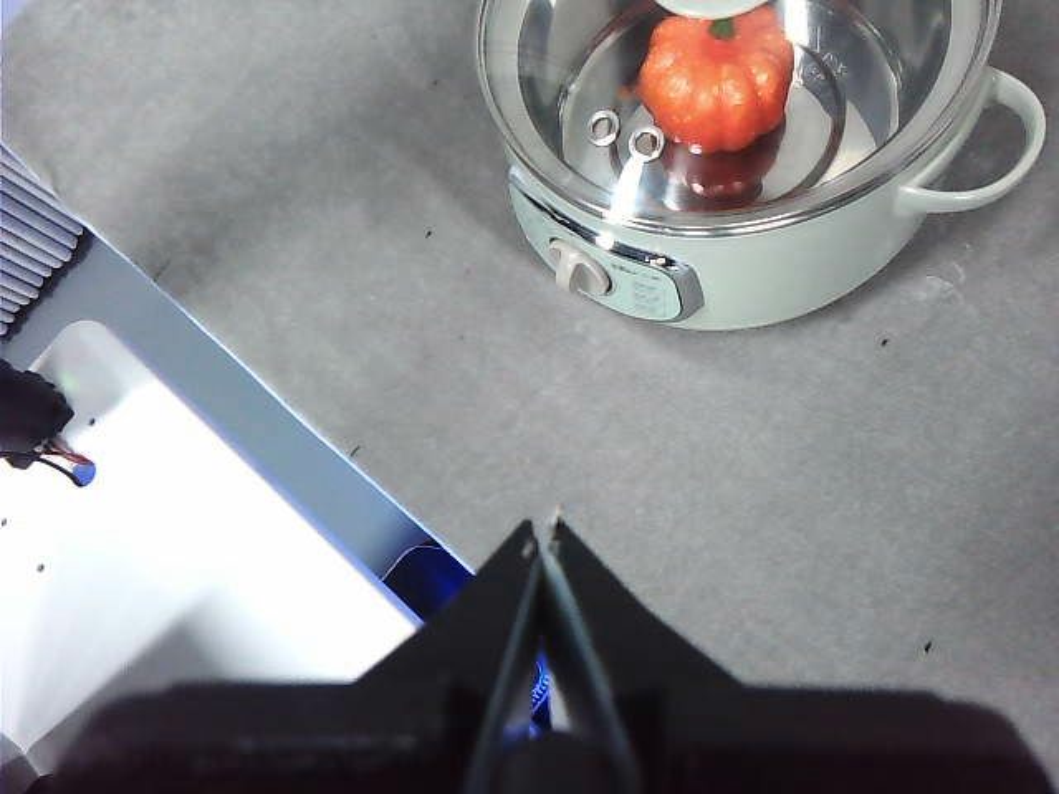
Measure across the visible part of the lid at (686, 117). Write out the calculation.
Real span ≈ 21.3 cm
Opposite edges: (493, 117), (957, 117)
Span in the image = 957 − 493 = 464 px
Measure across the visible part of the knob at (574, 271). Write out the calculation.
Real span ≈ 3.8 cm
Opposite edges: (549, 255), (606, 292)
Span in the image = √((606 − 549)² + (292 − 255)²) = 68 px
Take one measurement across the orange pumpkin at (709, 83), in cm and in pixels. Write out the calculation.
Real span ≈ 7.9 cm
Opposite edges: (639, 91), (792, 74)
Span in the image = √((792 − 639)² + (91 − 74)²) = 154 px
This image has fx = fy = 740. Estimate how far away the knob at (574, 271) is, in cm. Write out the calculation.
Distance from the camera = focal length × real span ÷ span in the image = 740 × 3.8 ÷ 68 = 41.4 cm
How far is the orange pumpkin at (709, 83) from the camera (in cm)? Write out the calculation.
Distance from the camera = focal length × real span ÷ span in the image = 740 × 7.9 ÷ 154 = 38.0 cm
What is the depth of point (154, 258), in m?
0.569
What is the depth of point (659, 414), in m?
0.449
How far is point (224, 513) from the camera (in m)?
0.484
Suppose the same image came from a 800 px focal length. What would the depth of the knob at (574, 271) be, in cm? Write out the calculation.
Distance from the camera = focal length × real span ÷ span in the image = 800 × 3.8 ÷ 68 = 44.7 cm
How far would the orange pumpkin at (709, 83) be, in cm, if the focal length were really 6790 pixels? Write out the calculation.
Distance from the camera = focal length × real span ÷ span in the image = 6790 × 7.9 ÷ 154 = 348.3 cm
